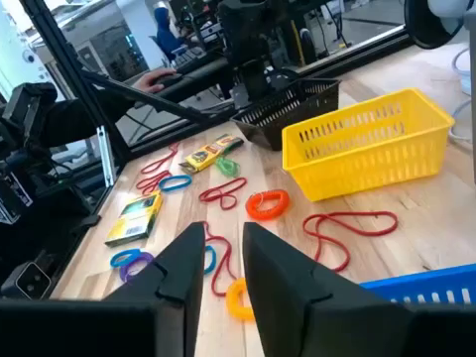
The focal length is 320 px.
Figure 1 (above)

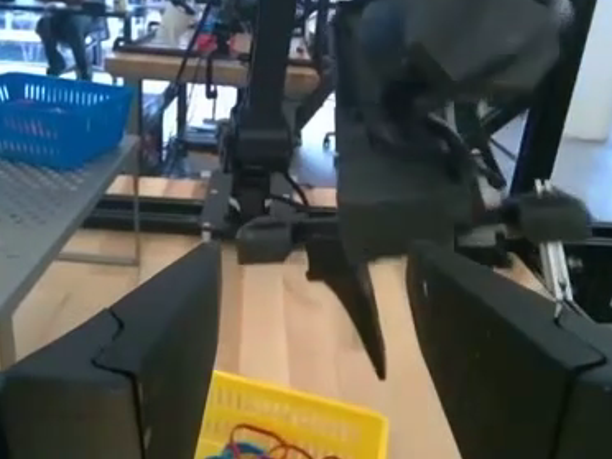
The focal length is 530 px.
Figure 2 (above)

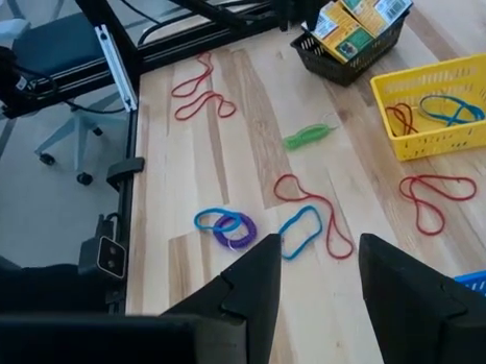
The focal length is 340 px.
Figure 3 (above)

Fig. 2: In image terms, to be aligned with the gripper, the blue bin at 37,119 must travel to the right.
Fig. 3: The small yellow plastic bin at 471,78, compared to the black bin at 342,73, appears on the right side in the image.
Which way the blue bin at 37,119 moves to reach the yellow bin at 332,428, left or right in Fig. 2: right.
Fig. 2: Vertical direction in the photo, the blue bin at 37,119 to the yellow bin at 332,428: down.
